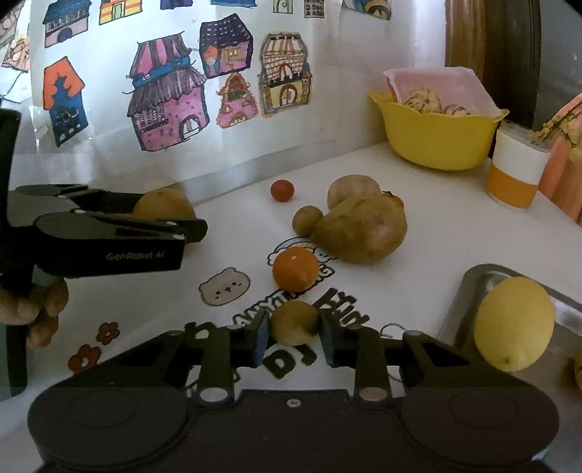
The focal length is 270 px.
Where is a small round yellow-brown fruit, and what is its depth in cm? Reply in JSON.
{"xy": [294, 322], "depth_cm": 13.0}
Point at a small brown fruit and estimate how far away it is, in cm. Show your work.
Location: (307, 219)
Edges: (296, 234), (315, 206)
Span in pixels = √((315 − 296)² + (234 − 206)²) = 34 px
Physical span ≈ 2.9 cm
Distance from the camera = focal length × physical span ÷ span in pixels = 270 × 2.9 ÷ 34 = 23.0 cm
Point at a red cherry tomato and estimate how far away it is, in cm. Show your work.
Location: (282, 190)
Edges: (270, 191), (294, 191)
Span in pixels = 294 − 270 = 24 px
Physical span ≈ 2.6 cm
Distance from the camera = focal length × physical span ÷ span in pixels = 270 × 2.6 ÷ 24 = 29.2 cm
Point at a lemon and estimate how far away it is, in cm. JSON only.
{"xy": [515, 322], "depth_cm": 10.9}
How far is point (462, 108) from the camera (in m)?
0.264
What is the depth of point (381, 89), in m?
0.380
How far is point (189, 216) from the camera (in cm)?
21.4
